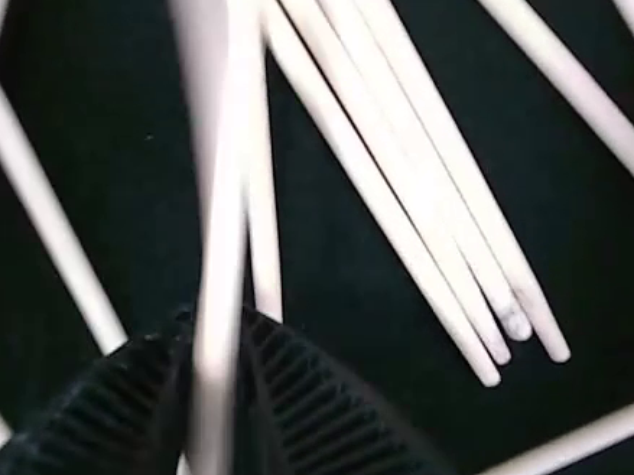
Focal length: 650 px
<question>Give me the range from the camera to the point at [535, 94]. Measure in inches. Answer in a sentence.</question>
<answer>The estimated depth of the point at [535, 94] from the camera is 5.2 inches.</answer>
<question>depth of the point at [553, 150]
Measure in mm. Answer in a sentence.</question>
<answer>The point at [553, 150] sits 137 millimeters from the camera.</answer>
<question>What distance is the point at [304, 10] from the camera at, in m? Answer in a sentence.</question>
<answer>From the viewpoint of this photo, the point at [304, 10] is 0.121 meters away.</answer>
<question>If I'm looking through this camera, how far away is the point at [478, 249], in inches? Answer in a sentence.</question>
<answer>The distance between the lens and the point at [478, 249] is 5.5 inches.</answer>
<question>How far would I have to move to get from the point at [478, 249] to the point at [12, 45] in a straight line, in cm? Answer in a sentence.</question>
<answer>Taking depth into account, the point at [478, 249] and the point at [12, 45] are 10.1 centimeters apart.</answer>
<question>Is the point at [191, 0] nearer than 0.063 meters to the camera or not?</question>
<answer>no</answer>
